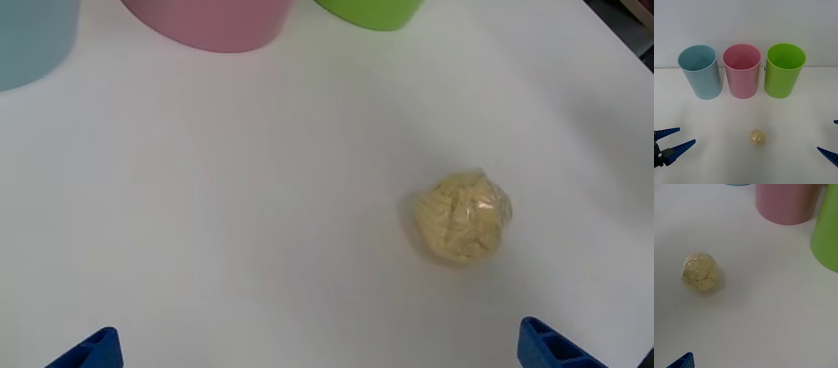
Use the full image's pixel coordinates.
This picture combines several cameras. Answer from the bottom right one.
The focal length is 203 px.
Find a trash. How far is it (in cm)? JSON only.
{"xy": [701, 273], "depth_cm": 32.9}
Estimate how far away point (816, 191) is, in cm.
41.9
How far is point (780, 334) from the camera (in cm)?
34.5
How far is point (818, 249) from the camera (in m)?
0.41
